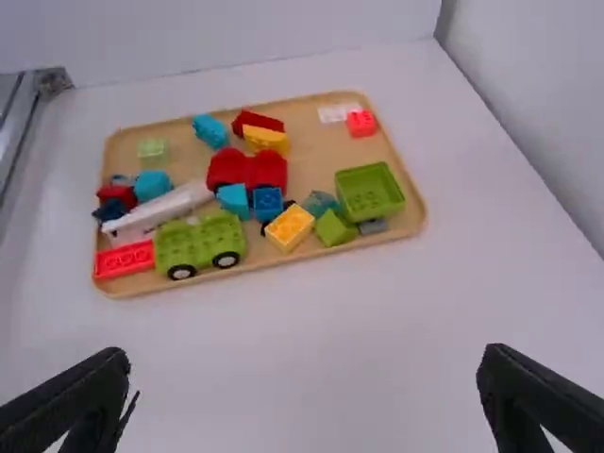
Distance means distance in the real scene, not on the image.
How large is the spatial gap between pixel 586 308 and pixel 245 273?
352mm

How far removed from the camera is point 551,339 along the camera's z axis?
0.35m

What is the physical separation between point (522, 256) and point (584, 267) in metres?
0.07

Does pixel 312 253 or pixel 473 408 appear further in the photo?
pixel 312 253

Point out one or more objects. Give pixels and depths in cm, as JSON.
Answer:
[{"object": "wooden tray", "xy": [321, 102], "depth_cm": 55.7}, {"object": "green open box", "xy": [370, 193], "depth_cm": 42.8}]

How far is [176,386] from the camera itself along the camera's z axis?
1.111ft

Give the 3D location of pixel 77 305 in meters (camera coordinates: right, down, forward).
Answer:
(-0.238, 0.078, 0.387)

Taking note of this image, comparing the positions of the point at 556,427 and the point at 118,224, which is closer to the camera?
the point at 556,427

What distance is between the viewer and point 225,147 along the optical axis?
19.57 inches

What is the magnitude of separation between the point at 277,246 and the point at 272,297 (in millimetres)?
58

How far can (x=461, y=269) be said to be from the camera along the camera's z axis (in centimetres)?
39.9

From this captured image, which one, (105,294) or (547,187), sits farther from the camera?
(547,187)

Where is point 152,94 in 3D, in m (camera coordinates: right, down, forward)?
(-0.243, -0.219, 0.592)

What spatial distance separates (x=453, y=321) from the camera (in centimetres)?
36.7

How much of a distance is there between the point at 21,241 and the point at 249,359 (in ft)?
1.04

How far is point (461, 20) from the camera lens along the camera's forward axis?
617 mm

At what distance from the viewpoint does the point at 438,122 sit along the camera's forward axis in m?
0.53

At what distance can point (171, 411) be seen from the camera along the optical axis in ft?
1.07
